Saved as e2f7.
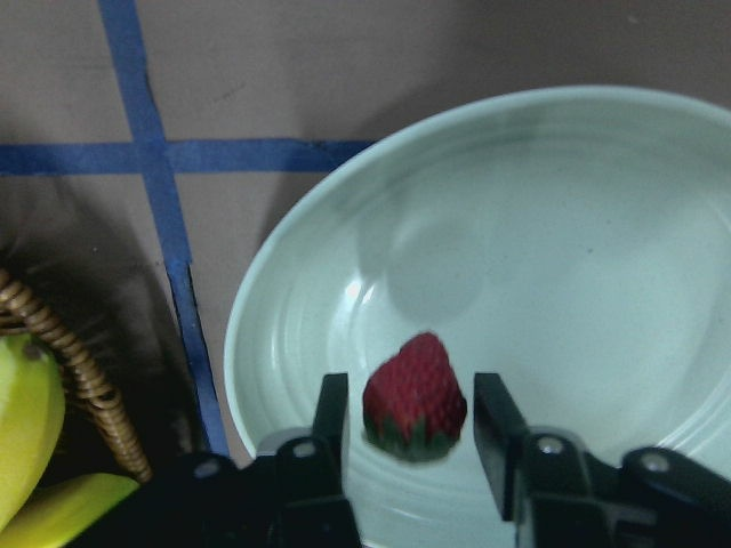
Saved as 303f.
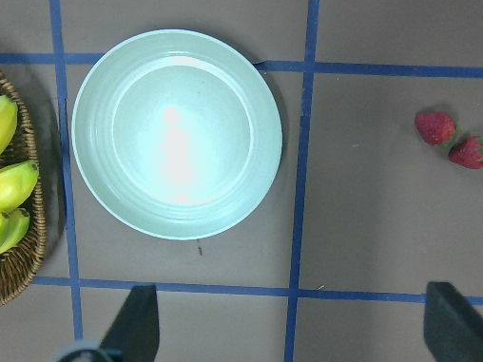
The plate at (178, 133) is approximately 19.7 centimeters in width.
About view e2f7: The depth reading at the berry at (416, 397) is 14.1 centimeters.
